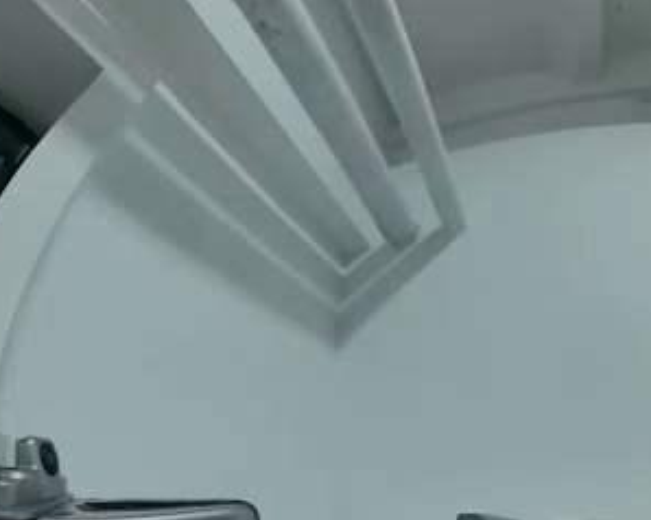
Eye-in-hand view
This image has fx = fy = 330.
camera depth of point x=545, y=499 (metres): 0.569
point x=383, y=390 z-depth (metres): 1.051
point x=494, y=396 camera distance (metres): 0.818
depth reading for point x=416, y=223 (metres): 1.327
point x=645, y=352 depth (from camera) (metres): 0.615
